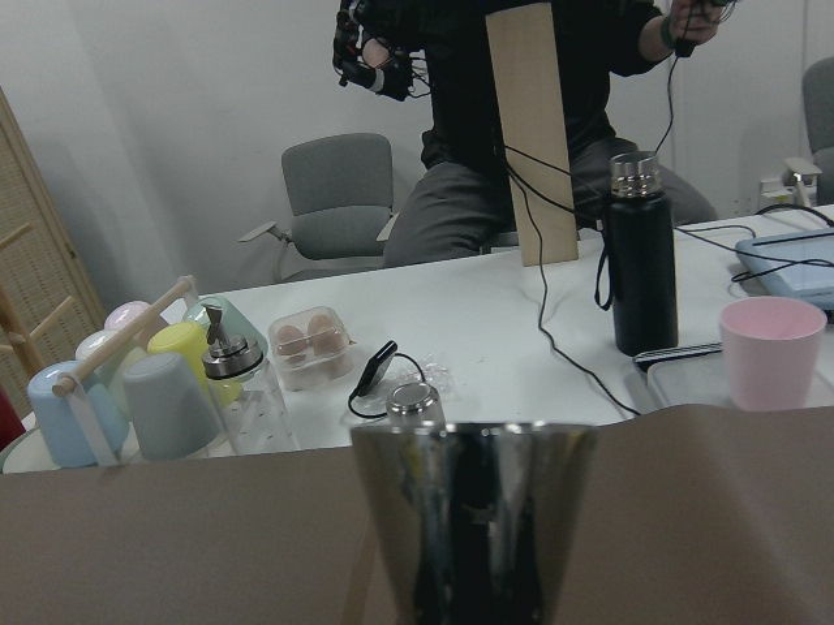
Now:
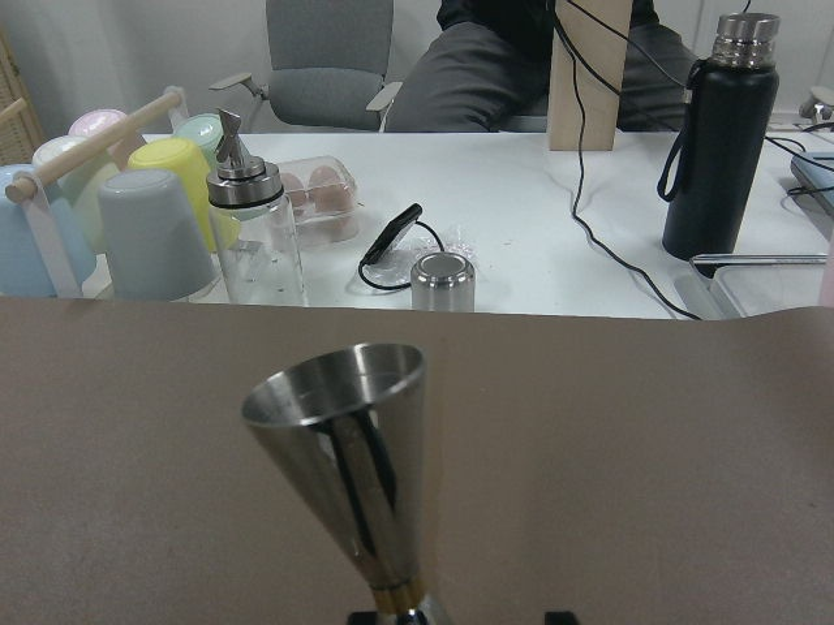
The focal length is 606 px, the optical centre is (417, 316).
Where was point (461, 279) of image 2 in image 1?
[429, 403]
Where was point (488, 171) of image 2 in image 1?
[468, 294]
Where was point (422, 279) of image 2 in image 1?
[395, 409]
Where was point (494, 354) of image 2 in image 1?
hidden
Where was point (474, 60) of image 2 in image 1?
[454, 194]
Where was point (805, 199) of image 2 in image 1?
[750, 283]
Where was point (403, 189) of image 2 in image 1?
[393, 321]
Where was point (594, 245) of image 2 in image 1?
[555, 353]
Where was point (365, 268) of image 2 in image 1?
[355, 401]
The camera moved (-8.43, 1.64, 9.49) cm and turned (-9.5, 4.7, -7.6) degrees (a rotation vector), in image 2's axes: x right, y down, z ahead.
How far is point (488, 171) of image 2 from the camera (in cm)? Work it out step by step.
Match in image 1: (468, 294)
Lens distortion: small
With the camera's turn undone = (468, 294) rotated by (9.5, -4.7, 7.6) degrees = (428, 196)
Disparity in x = 428 - 488 = -60 px
Pixels from centre = 428 - 417 = 11 px
Depth = (focal length × move right - pixels from centre × move ahead) / disparity = (606 × (-8.43) - 11 × 9.49) / (-60) = (-5108.58 - 104.39) / (-60) = -5212.97 / (-60) = 86.9 cm
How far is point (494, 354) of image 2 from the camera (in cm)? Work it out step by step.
Match in image 1: hidden, so can't triangulate
Depth ≈ 34.1 cm
